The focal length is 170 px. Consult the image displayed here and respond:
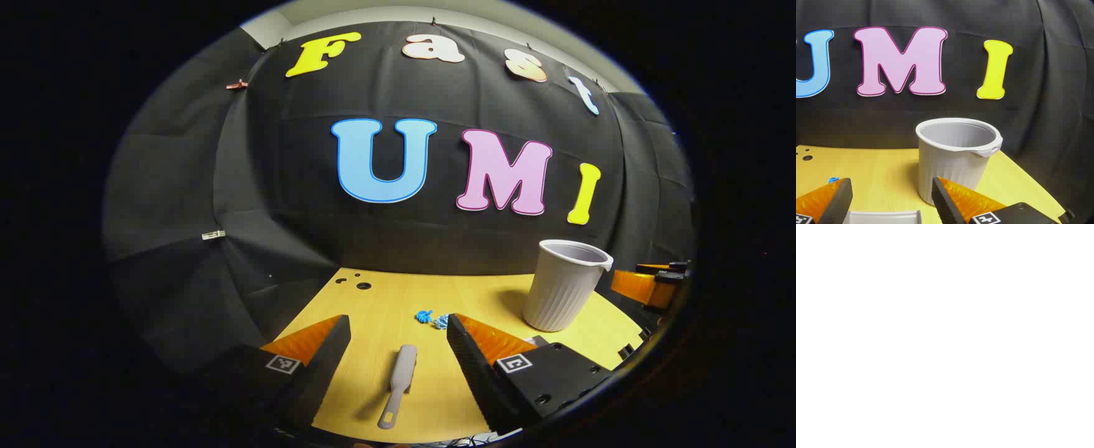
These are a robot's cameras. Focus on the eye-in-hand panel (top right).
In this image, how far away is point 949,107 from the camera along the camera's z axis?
0.723 meters

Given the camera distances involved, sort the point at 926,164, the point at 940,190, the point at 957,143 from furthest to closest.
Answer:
the point at 957,143
the point at 926,164
the point at 940,190

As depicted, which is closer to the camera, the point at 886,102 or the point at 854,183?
the point at 854,183

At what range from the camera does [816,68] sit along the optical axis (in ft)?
1.495

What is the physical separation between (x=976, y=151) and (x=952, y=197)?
0.224 meters

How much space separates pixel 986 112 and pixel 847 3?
0.819 meters

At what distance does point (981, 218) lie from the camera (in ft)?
0.254

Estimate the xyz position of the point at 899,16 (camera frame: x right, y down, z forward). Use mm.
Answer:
(-136, -410, 500)

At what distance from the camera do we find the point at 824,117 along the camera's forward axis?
560 millimetres

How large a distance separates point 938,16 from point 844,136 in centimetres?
73.0

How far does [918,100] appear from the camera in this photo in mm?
665

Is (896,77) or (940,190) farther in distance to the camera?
(896,77)

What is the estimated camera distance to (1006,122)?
0.865 m

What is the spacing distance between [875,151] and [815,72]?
0.494 m

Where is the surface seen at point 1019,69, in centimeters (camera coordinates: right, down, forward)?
(40.7, -23.0, 75.7)

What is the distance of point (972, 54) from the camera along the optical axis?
2.160ft

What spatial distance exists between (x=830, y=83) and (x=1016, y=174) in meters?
0.888

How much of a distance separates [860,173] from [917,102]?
0.399 m

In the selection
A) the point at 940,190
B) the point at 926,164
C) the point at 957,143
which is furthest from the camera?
the point at 957,143

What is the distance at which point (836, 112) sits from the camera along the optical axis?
0.570m

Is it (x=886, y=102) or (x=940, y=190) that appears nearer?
(x=940, y=190)

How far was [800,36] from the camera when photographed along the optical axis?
379 mm

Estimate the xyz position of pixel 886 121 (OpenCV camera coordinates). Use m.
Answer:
(-0.252, 0.047, 0.660)
